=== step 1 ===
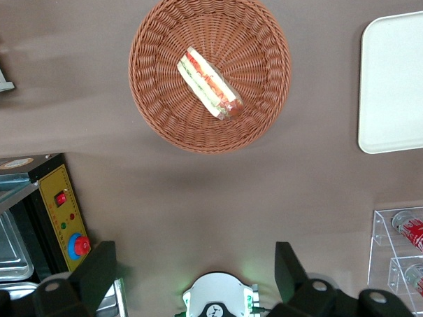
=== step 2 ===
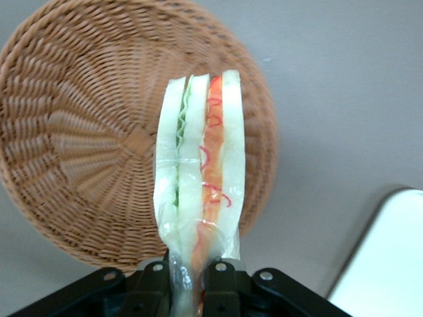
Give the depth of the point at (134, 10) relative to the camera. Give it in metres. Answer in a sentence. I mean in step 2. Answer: Looking through the camera, the point at (134, 10) is about 0.25 meters away.
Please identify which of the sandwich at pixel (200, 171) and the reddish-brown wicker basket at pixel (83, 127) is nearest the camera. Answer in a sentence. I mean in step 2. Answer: The nearer to the camera, of the sandwich at pixel (200, 171) and the reddish-brown wicker basket at pixel (83, 127), is the sandwich.
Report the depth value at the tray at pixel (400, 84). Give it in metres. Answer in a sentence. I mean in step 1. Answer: Relative to the camera, the tray at pixel (400, 84) sits at a depth of 0.53 meters.
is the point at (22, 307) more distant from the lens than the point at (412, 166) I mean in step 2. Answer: Yes.
